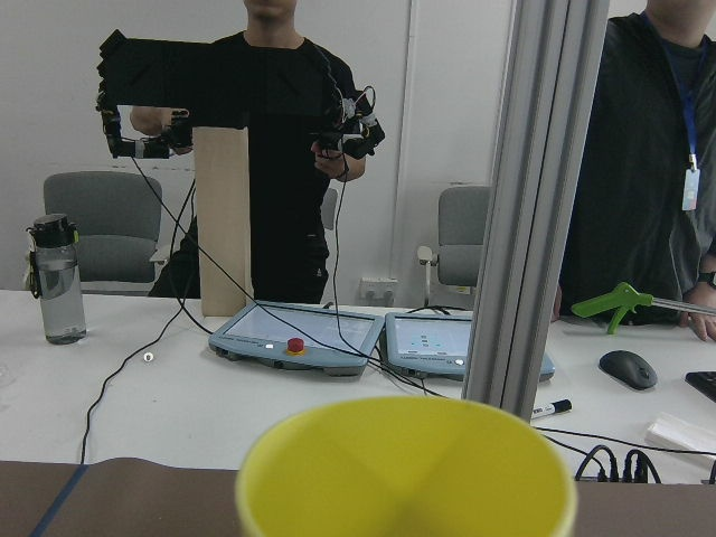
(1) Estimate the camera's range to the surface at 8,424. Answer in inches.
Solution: 28.8 in
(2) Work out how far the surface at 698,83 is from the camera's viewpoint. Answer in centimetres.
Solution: 110.6 cm
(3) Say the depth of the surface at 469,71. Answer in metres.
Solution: 2.221 m
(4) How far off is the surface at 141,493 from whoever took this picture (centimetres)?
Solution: 48.5 cm
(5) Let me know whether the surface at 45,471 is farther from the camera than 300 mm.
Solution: yes
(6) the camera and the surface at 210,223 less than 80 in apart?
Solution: yes
